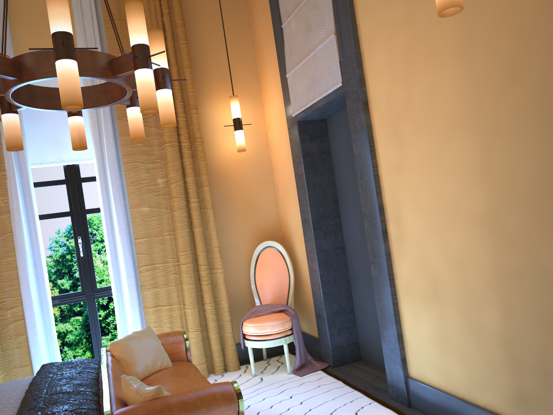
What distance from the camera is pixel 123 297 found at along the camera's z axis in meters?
4.26

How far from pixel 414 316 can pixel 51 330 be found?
2.97 metres

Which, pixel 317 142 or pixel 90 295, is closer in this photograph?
pixel 317 142

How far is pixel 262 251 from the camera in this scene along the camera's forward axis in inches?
184

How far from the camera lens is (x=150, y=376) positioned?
3.25 meters

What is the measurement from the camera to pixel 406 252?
299cm

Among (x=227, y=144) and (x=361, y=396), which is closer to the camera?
(x=361, y=396)

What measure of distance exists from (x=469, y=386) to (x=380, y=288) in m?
0.85

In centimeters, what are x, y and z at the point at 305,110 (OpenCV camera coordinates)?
(24, -88, 395)

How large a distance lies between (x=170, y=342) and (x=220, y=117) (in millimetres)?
2264

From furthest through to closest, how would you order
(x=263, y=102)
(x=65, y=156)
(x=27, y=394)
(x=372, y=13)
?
(x=263, y=102), (x=65, y=156), (x=372, y=13), (x=27, y=394)

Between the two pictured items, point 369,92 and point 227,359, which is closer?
point 369,92

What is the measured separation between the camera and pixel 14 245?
3.92 meters

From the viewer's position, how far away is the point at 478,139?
91.4 inches

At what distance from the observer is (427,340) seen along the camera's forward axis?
2.92 meters

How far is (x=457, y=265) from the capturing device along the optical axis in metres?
2.58

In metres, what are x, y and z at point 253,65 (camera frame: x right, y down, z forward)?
(-0.24, -1.55, 4.90)

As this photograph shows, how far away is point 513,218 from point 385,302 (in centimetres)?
123

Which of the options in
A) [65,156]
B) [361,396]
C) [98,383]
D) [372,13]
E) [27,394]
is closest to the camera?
[27,394]

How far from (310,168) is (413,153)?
1.46 m

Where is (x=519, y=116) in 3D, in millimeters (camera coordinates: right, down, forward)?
(1061, -439, 2093)

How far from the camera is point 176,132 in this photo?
4385mm

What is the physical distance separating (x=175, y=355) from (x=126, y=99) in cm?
195
